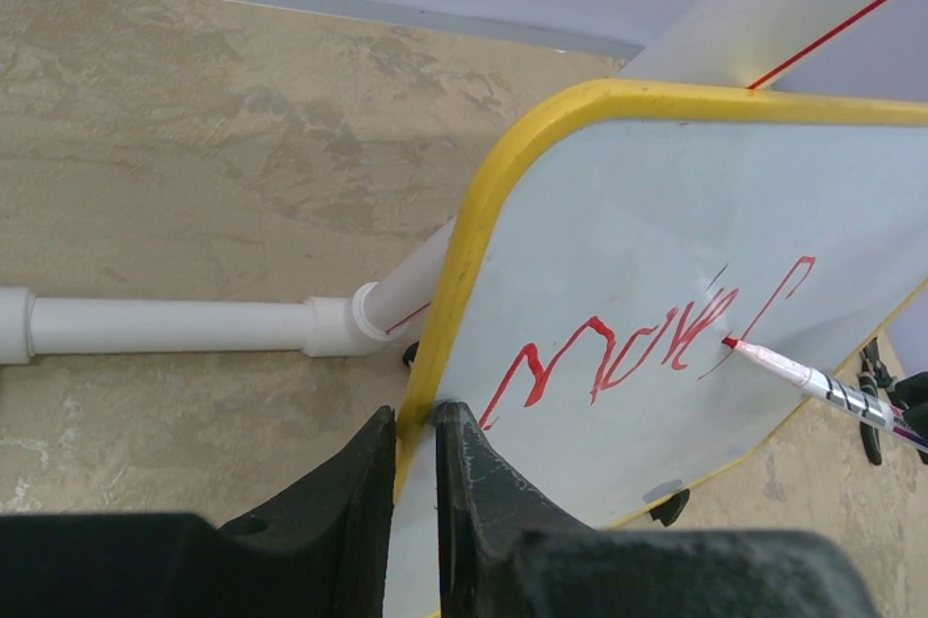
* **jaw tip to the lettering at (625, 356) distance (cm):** 7.4
